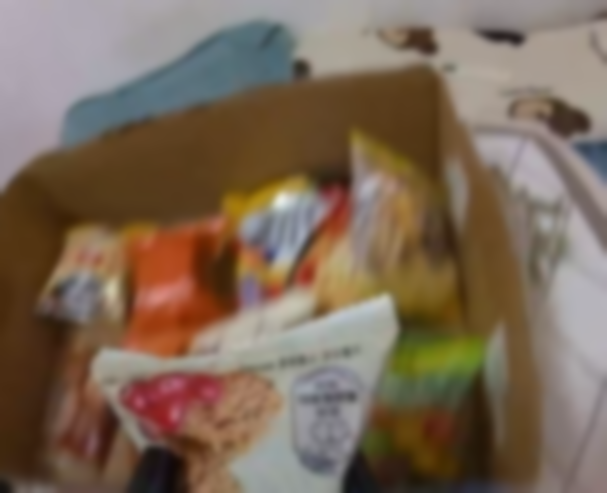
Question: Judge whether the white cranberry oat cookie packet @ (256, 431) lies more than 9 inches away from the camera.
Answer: No.

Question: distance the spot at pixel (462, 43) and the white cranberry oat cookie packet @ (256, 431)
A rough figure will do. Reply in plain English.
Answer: The spot at pixel (462, 43) and the white cranberry oat cookie packet @ (256, 431) sit about 41 inches from each other.

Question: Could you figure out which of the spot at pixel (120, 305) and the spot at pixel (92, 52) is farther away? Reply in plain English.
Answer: Of the two, the spot at pixel (120, 305) and the spot at pixel (92, 52), the farther is the spot at pixel (92, 52).

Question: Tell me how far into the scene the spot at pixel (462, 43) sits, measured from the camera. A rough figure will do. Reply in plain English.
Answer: The distance from the camera to the spot at pixel (462, 43) is 37 inches.

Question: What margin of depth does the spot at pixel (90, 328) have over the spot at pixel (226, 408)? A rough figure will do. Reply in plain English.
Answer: The depth of the spot at pixel (90, 328) exceeds that of the spot at pixel (226, 408) by 9 inches.

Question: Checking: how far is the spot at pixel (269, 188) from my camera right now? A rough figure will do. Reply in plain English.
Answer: The spot at pixel (269, 188) has a depth from the camera of 13 inches.

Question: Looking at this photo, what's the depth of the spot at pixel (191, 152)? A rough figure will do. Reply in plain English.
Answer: Looking through the camera, the spot at pixel (191, 152) is about 13 inches away.

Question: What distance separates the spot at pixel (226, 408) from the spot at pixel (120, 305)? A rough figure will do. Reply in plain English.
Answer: A string stretched from the spot at pixel (226, 408) to the spot at pixel (120, 305) would measure 9 inches.

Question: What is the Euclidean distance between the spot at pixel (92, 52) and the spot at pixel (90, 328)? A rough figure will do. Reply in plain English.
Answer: distance from the spot at pixel (92, 52) to the spot at pixel (90, 328) is roughly 41 inches

